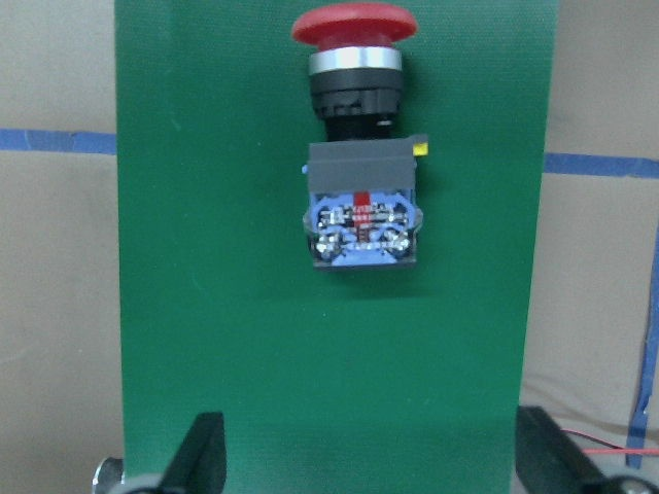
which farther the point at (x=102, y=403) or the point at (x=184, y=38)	point at (x=102, y=403)
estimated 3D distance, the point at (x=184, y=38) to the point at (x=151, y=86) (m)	0.02
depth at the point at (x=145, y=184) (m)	0.17
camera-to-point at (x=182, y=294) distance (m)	0.17
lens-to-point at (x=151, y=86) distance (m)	0.16
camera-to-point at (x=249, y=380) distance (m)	0.18
